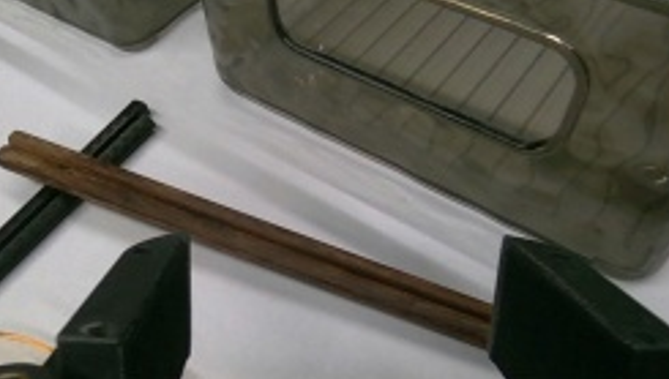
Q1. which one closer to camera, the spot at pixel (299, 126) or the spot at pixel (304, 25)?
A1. I'd say the spot at pixel (304, 25).

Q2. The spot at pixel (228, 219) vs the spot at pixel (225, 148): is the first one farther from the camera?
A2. No

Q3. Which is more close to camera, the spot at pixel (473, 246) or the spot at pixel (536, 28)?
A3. The spot at pixel (536, 28) is in front.

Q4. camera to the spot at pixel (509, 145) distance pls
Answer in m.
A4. It's roughly 0.15 m from the lens.

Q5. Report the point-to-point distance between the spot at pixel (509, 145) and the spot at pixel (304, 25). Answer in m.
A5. 0.06 m

